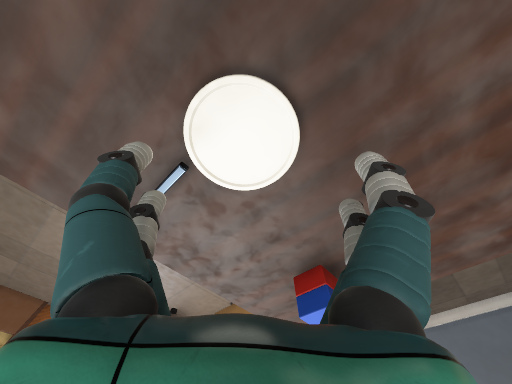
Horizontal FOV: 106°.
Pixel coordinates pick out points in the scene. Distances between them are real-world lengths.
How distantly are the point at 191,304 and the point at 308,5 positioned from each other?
238.1cm

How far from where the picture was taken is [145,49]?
0.15m

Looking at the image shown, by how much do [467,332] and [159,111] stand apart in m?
2.94

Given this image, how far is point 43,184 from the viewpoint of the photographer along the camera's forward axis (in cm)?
21.5

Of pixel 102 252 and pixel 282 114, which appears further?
pixel 282 114

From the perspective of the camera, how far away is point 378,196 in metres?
0.08

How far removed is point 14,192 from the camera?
4.179ft

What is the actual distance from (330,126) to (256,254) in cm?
18.7

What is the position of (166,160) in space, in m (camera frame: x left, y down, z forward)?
(0.090, -0.032, 0.196)

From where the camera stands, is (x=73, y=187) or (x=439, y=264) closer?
(x=73, y=187)

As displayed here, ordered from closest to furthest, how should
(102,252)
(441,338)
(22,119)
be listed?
(102,252) → (22,119) → (441,338)

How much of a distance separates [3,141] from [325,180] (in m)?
0.32

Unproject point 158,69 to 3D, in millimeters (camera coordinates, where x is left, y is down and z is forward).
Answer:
(77, -97, 153)

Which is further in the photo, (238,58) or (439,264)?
(439,264)

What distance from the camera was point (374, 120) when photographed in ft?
0.56

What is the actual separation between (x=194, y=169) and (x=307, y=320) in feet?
0.78

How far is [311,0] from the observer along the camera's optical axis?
12.9 cm

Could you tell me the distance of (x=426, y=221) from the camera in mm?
66

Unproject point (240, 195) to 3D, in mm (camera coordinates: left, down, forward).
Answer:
(17, 4, 217)

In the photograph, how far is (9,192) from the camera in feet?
4.18

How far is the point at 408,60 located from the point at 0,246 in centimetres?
267.2

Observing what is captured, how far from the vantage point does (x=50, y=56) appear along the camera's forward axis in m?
0.15

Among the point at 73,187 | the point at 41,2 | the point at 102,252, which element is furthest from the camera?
the point at 73,187
